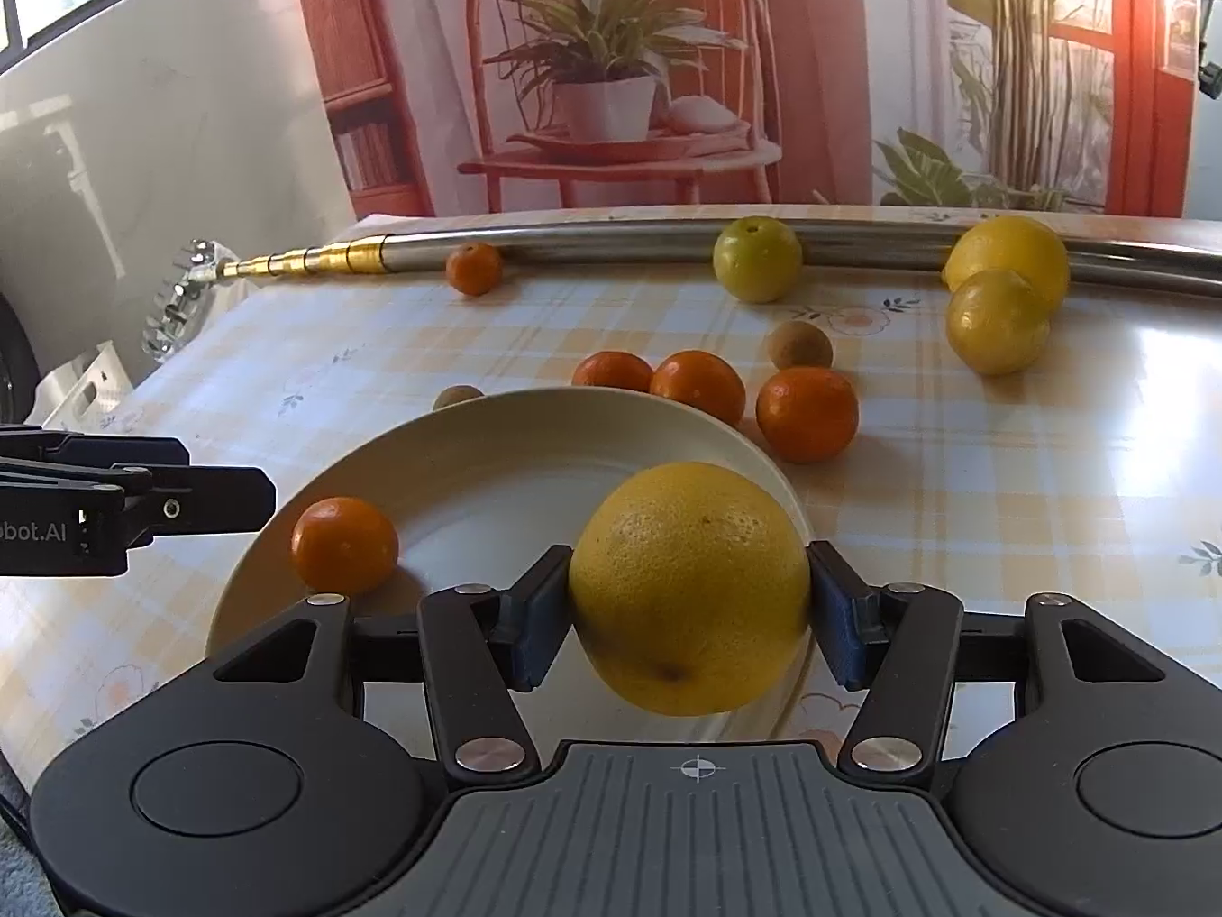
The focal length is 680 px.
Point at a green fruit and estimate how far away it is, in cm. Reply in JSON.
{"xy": [758, 251], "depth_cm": 34.2}
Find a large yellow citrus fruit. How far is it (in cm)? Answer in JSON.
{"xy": [688, 568], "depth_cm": 10.9}
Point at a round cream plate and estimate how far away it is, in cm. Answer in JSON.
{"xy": [478, 483], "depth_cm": 25.4}
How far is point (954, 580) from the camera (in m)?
0.197
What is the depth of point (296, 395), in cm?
34.8
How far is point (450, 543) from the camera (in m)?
0.233
